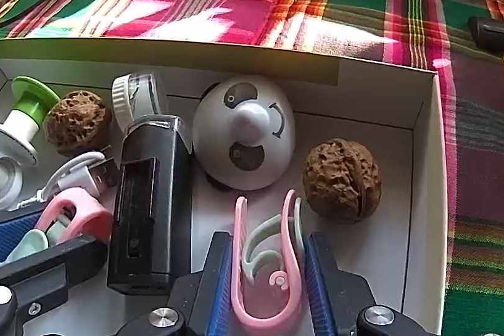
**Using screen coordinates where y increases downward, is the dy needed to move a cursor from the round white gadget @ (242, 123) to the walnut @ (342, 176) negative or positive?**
positive

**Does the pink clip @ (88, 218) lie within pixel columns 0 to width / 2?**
yes

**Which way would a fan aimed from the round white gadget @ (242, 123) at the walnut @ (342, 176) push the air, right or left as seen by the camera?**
right

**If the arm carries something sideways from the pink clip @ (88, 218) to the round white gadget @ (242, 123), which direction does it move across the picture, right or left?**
right

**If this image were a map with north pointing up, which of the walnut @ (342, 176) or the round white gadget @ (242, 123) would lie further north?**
the round white gadget

